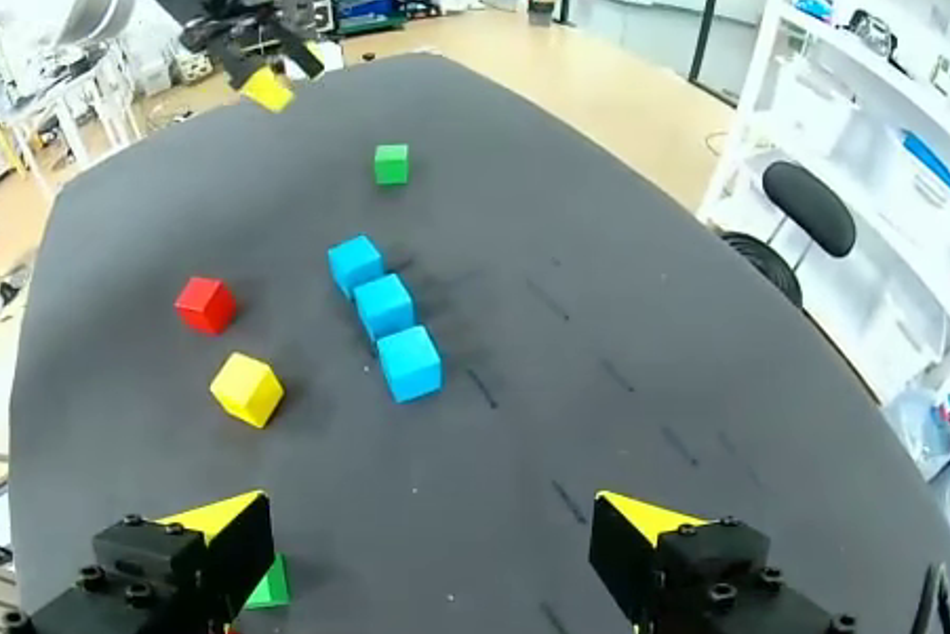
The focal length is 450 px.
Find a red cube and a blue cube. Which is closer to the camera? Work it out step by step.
Red cube: pixel (207, 304), depth ~ 28.5 cm
Blue cube: pixel (413, 369), depth ~ 25.2 cm
Compare the depths: 25.2 < 28.5
Closer to the camera: blue cube
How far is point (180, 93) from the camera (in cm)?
252.6
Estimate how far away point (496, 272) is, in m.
0.338
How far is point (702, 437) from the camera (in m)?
0.252
